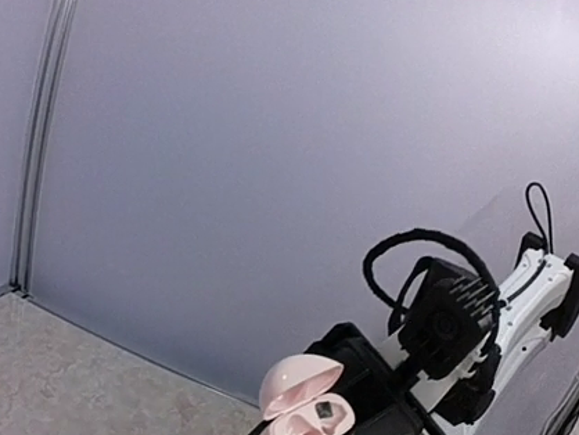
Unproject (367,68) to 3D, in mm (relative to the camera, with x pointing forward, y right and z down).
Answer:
(670, 112, -212)

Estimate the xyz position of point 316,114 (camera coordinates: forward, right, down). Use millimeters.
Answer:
(699, 40, -149)

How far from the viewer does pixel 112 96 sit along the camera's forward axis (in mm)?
762

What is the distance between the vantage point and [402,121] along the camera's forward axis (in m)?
0.675

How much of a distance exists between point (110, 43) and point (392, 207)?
1.722 ft

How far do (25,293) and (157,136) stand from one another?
0.431m

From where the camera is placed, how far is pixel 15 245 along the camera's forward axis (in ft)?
2.770

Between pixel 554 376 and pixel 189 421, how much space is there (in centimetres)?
58.1

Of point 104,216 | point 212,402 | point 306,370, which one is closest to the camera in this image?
point 306,370

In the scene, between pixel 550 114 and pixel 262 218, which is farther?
pixel 262 218

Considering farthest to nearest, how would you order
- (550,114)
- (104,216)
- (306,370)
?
(104,216), (550,114), (306,370)

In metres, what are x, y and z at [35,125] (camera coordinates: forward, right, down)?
(0.786, -0.451, -0.172)

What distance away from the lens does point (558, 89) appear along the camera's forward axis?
0.614 meters

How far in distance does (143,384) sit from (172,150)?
1.212ft

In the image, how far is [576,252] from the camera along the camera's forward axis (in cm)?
64.9

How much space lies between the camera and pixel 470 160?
66.3 cm

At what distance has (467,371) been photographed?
0.251 meters

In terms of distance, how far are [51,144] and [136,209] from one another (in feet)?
0.689

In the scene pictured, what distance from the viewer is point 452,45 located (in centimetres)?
63.9

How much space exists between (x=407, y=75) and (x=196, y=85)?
317 millimetres

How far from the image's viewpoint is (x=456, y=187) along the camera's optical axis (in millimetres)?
675

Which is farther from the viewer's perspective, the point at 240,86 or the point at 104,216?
the point at 104,216

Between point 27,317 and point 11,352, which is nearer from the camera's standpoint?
point 11,352
